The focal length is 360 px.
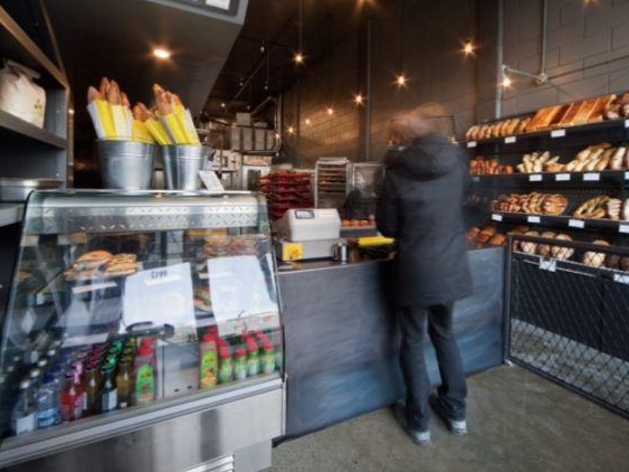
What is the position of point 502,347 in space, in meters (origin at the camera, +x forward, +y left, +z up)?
(2.91, -1.48, -0.88)

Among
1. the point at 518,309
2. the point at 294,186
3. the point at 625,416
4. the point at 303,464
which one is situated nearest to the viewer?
the point at 303,464

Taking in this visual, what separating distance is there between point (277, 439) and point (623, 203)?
11.2 ft

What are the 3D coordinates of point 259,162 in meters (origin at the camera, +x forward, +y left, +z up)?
(9.25, 1.45, 1.91)

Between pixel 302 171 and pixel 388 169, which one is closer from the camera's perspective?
pixel 388 169

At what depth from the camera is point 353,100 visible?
7.71 m

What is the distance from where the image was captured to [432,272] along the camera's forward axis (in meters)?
1.92

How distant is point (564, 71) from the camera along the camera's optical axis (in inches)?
150

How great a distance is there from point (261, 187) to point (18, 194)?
7.32 metres

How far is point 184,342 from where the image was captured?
4.77 ft

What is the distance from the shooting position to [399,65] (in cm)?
631

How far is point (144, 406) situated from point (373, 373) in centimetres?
142

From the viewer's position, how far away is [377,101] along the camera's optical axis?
6.93 metres

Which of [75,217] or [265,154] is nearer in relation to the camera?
[75,217]

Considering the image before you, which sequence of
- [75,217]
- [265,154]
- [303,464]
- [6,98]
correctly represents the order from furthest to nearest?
[265,154] > [303,464] > [6,98] > [75,217]

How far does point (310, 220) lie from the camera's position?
2085 millimetres

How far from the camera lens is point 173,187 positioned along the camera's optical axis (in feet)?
4.72

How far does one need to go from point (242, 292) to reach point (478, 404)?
183 centimetres

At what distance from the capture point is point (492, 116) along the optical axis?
4528 millimetres

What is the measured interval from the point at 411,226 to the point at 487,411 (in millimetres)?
1354

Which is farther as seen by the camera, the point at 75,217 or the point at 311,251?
the point at 311,251

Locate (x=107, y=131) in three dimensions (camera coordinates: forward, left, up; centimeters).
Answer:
(126, 75, 38)

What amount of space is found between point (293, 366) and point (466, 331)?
1.42 metres
